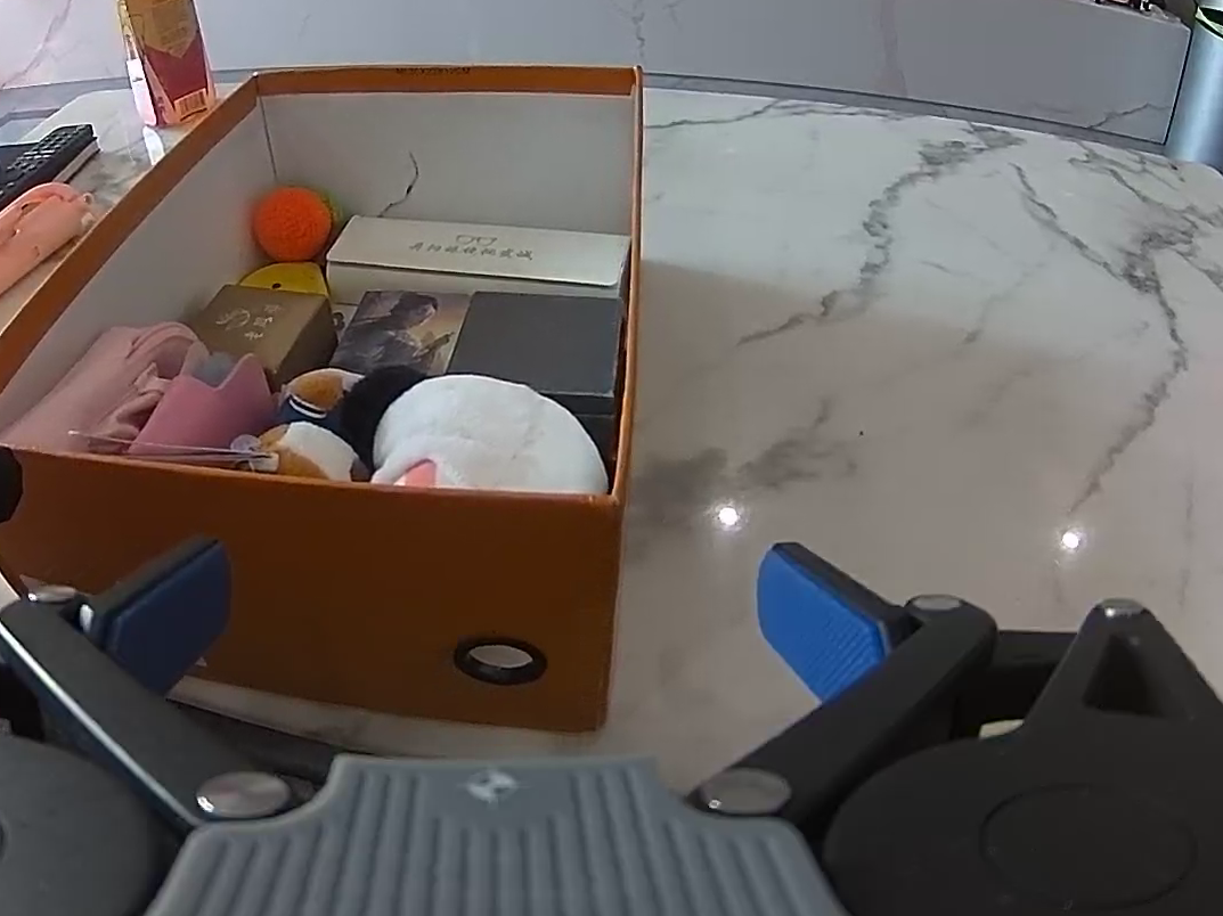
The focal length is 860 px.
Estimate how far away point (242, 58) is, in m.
2.049
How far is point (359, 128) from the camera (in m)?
0.462
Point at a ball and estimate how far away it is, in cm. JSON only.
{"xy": [293, 222], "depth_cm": 45.8}
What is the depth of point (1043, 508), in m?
0.321
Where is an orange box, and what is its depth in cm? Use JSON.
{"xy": [363, 593], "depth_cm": 22.5}
